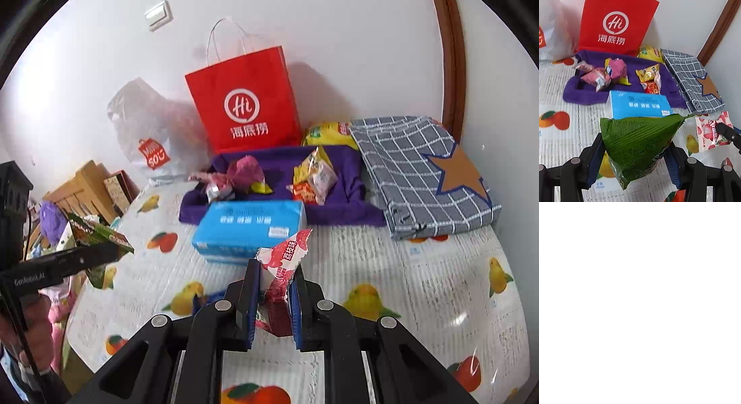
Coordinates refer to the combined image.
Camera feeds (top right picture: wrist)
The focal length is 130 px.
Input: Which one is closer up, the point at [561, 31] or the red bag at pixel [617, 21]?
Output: the point at [561, 31]
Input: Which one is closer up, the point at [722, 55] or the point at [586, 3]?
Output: the point at [586, 3]
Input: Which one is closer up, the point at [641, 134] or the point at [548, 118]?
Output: the point at [641, 134]
